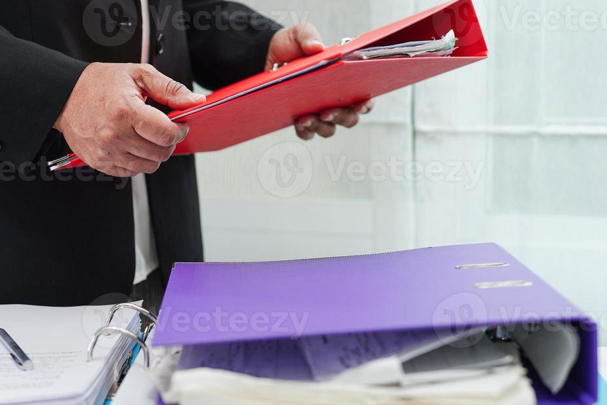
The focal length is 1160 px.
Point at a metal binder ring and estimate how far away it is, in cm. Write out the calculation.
Pixel: (124, 334)
Edge pixels: (93, 336), (147, 347)
Size in the image = sqrt((147 - 93)**2 + (347 - 336)**2) = 55 px
Physical size ~ 3.9 cm
Distance = focal length * physical size / size in the image = 1160 * 3.9 / 55 = 82.3 cm
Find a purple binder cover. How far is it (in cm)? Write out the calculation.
Pixel: (370, 301)
Edge pixels: (165, 294), (595, 324)
Size in the image = sqrt((595 - 165)**2 + (324 - 294)**2) = 431 px
Physical size ~ 28.6 cm
Distance = focal length * physical size / size in the image = 1160 * 28.6 / 431 = 77.0 cm
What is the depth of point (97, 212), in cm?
107.1
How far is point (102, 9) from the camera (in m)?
1.072
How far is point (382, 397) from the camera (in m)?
0.698
